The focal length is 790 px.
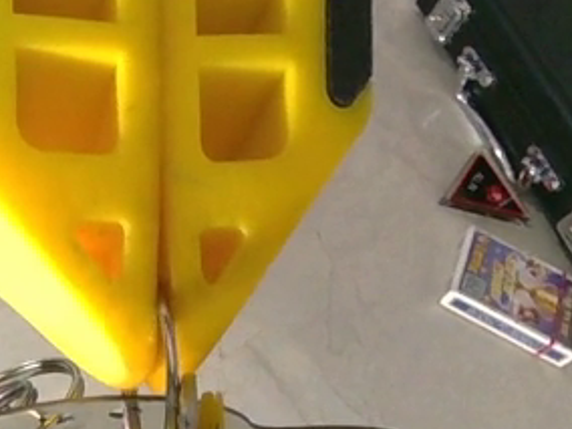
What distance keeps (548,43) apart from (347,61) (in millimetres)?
550

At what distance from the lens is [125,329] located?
3.11 inches

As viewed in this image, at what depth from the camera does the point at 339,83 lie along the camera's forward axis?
8.9cm

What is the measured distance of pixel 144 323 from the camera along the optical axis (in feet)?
0.26

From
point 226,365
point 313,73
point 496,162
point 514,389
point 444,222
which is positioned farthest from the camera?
point 496,162

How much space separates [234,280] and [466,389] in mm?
438

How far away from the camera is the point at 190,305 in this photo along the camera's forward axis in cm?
8.2

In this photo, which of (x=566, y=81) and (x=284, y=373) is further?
(x=566, y=81)

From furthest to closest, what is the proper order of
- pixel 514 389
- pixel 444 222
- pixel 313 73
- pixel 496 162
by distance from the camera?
pixel 496 162, pixel 444 222, pixel 514 389, pixel 313 73

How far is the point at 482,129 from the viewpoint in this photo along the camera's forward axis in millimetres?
620

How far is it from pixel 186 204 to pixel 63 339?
22 millimetres

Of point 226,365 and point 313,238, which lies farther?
point 313,238

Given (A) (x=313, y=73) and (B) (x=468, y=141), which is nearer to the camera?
(A) (x=313, y=73)

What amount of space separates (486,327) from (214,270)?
0.47 m

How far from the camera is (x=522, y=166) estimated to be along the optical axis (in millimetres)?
588

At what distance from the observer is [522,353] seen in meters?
0.53

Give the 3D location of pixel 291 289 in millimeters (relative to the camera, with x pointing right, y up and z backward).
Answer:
(2, -46, -491)

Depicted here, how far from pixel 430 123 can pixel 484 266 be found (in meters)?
0.13

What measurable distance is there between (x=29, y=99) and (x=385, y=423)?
1.364 ft

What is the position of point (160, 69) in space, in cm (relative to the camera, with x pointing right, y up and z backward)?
(-1.3, 1.5, -8.2)

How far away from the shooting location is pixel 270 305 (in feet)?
1.58

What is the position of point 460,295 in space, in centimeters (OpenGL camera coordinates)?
(10.8, -5.1, -51.1)

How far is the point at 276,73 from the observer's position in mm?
87
